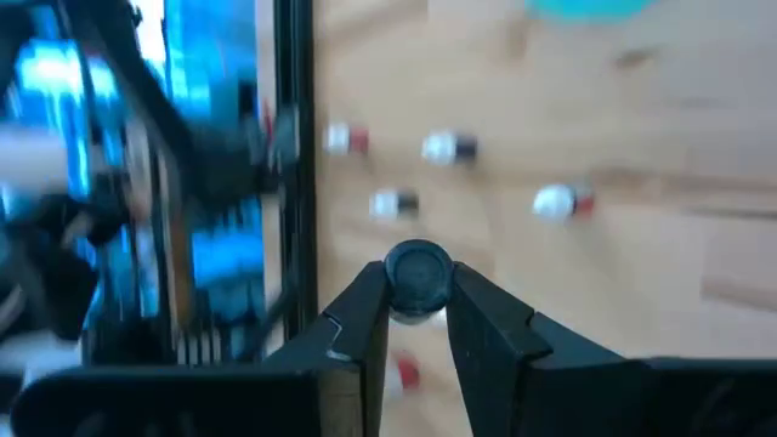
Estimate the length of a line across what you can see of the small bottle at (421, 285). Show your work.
Actual size ≈ 2.1 cm
Edge pixels: (416, 239), (425, 320)
Size in the image = √((425 − 416)² + (320 − 239)²) = 81 px
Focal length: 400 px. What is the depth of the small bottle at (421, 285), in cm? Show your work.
Distance from the camera = focal length × actual size / size in the image = 400 × 2.1 / 81 = 10.4 cm
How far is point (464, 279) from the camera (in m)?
0.095
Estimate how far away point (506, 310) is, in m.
0.077
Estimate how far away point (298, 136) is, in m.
0.493
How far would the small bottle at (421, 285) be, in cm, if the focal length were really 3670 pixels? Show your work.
Distance from the camera = focal length × actual size / size in the image = 3670 × 2.1 / 81 = 95.1 cm
